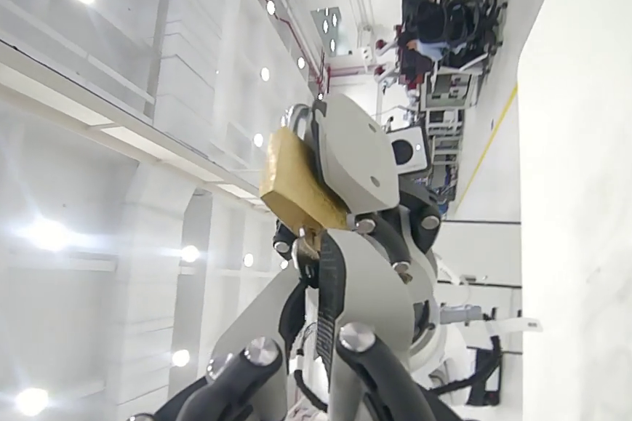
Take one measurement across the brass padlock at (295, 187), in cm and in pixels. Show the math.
Actual span ≈ 2.8 cm
Endpoints: (268, 206), (315, 175)
Apparent span = √((315 − 268)² + (206 − 175)²) = 56 px
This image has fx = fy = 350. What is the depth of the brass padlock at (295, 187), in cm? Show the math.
Distance from the camera = focal length × actual span ÷ apparent span = 350 × 2.8 ÷ 56 = 17.5 cm
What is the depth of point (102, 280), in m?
3.708
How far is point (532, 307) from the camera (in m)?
0.485
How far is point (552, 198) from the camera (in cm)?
43.6
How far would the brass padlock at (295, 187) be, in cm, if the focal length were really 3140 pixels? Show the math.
Distance from the camera = focal length × actual span ÷ apparent span = 3140 × 2.8 ÷ 56 = 157.0 cm
